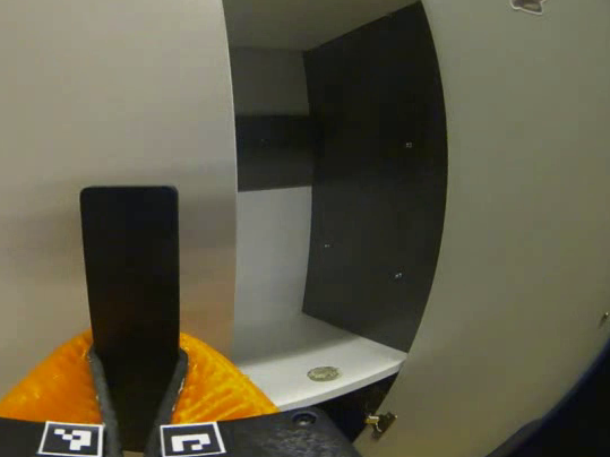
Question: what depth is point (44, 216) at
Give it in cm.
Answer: 14.9 centimetres

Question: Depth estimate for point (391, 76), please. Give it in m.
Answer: 0.357 metres

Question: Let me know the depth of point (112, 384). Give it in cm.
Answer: 9.8 centimetres

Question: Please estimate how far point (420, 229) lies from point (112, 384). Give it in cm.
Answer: 32.7 centimetres

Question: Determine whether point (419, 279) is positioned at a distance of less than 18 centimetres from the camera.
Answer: Nope

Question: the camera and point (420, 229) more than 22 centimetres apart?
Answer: Yep

